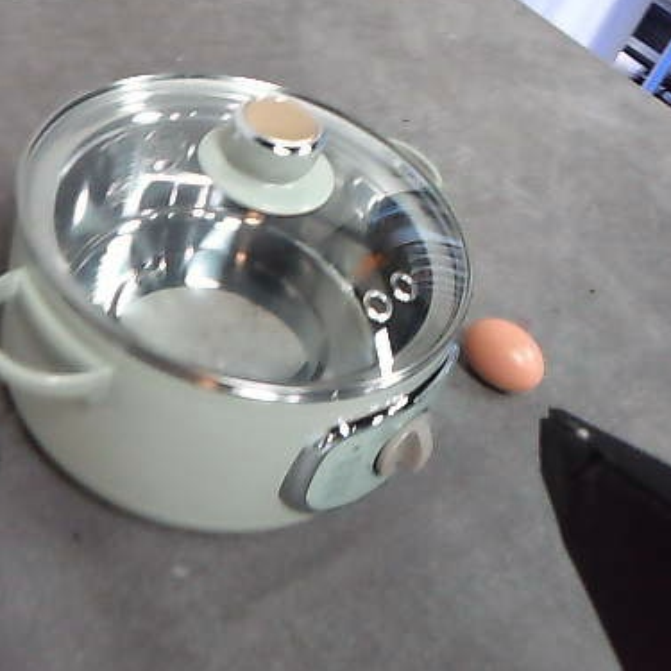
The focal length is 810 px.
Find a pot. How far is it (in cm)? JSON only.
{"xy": [204, 419], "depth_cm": 34.6}
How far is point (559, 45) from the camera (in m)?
1.013
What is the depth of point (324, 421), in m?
0.355
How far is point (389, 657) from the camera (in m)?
0.416
